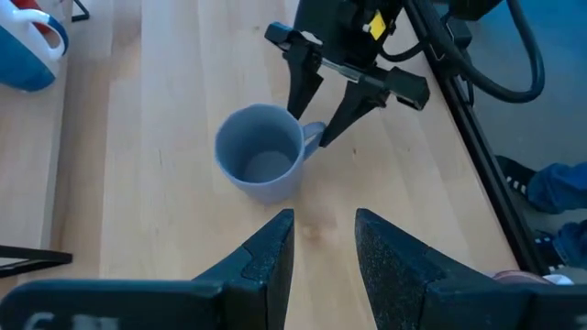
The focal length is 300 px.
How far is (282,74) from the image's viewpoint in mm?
436

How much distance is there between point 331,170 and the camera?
0.380 meters

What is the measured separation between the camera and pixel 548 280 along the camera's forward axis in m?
0.320

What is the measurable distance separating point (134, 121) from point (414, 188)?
0.387 metres

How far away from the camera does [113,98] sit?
427 mm

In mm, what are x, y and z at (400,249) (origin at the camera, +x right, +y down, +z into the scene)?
(26, 20, 73)

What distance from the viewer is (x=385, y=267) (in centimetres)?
7.7

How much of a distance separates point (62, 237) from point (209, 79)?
277 mm

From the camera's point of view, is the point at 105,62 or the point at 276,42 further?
the point at 105,62

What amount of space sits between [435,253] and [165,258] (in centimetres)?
34.1

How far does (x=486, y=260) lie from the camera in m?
0.338

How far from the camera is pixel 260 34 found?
466 mm

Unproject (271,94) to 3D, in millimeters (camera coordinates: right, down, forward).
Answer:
(-35, -104, 423)

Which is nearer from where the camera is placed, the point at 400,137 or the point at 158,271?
the point at 158,271

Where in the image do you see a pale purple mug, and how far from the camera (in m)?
(261,159), 0.376 m

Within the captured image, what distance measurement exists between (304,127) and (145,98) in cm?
26.1

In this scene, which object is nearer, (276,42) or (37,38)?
(276,42)

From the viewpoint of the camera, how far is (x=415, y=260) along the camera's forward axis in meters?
0.067
